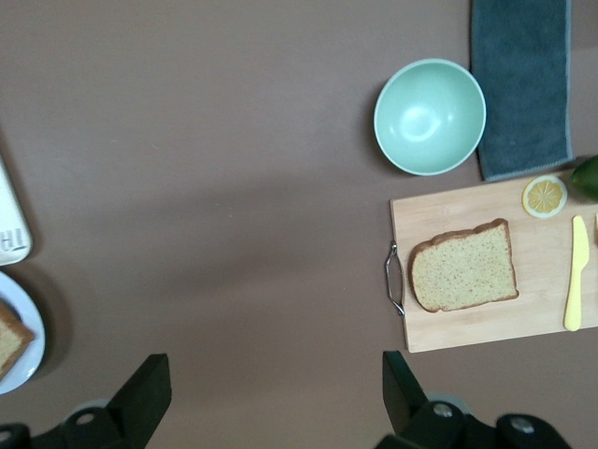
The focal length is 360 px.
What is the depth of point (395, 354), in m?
0.142
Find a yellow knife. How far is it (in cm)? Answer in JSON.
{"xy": [576, 271], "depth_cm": 51.4}
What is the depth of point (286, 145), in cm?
49.2
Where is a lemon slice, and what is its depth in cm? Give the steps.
Pixel: (544, 195)
Endpoints: (528, 213), (561, 180)
Apparent span = sqrt((561 - 528)^2 + (213 - 180)^2) = 47 px
Real span ≈ 6.0 cm
Distance from the camera = focal length * real span / apparent span = 360 * 6.0 / 47 = 46.0 cm
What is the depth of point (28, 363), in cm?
53.1
